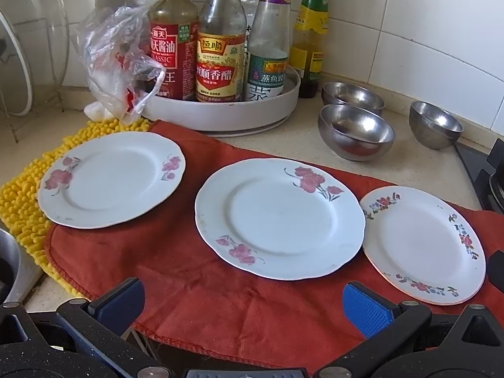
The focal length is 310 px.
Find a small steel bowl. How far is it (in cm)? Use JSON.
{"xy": [436, 129], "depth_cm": 46.3}
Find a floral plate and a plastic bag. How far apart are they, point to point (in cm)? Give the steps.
Floral plate: pixel (278, 218), depth ≈ 32.7 cm
Plastic bag: pixel (112, 40), depth ≈ 31.4 cm
Offset across the image ≈ 29.8 cm
Depth offset = 32.7 - 31.4 = 1.3 cm
Straight-line distance = √(offset across the image² + depth offset²) = √(29.8² + 1.3²) = 29.8 cm
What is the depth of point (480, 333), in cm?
7.1
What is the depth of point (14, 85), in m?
0.39
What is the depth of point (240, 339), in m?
0.23
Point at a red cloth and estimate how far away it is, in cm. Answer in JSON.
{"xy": [204, 306], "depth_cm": 24.9}
